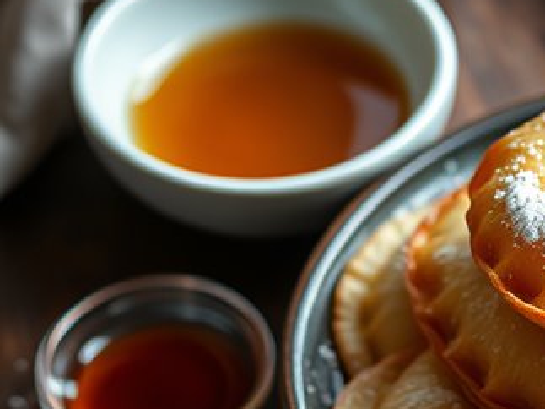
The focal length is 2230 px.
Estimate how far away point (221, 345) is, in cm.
66.7
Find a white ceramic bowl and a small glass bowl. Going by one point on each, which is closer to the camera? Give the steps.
White ceramic bowl: pixel (252, 2), depth ≈ 74.8 cm
Small glass bowl: pixel (140, 318), depth ≈ 67.4 cm
Compare the depths: 67.4 < 74.8
Closer: small glass bowl
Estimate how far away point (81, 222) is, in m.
0.718
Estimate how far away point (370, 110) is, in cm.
72.0
